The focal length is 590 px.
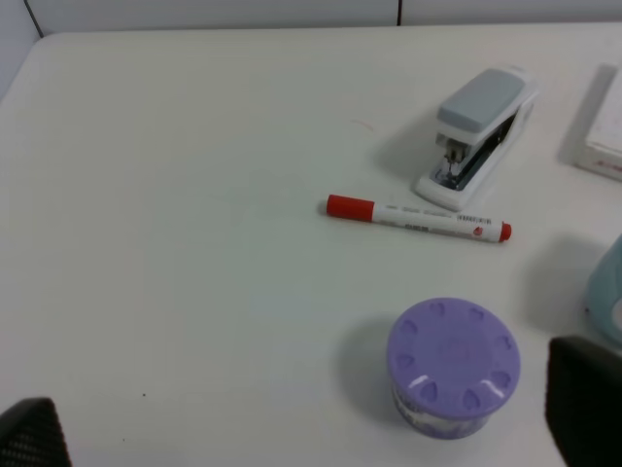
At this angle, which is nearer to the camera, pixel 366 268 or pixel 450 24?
pixel 366 268

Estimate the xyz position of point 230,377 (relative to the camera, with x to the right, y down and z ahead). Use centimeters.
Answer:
(-5.4, 10.0, 40.2)

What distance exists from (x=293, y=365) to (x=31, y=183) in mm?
299

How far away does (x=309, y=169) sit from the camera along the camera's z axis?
1.736 ft

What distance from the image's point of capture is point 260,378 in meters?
0.400

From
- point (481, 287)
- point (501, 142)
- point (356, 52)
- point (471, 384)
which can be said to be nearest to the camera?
point (471, 384)

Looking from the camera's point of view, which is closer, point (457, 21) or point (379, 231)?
point (379, 231)

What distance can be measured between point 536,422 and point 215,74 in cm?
45.1

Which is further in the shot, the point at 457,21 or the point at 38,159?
the point at 457,21

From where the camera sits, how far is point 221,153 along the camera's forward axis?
548mm

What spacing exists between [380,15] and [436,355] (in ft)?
1.449

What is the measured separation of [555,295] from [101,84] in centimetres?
48.3

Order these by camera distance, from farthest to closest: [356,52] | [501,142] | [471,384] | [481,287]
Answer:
[356,52] → [501,142] → [481,287] → [471,384]

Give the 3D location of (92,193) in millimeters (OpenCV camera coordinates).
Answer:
(-190, -32, 520)

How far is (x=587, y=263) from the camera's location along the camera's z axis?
0.453 m

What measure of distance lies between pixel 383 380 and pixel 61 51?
518 millimetres

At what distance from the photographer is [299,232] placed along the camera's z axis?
48.3cm

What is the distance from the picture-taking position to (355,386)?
15.52 inches

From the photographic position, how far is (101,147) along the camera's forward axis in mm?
558

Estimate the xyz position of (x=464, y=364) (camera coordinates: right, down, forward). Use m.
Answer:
(0.089, 0.078, 0.345)

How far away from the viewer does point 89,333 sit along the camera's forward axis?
0.429 meters

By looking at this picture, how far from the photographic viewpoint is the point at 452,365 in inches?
13.56

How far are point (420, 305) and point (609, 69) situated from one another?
1.296ft
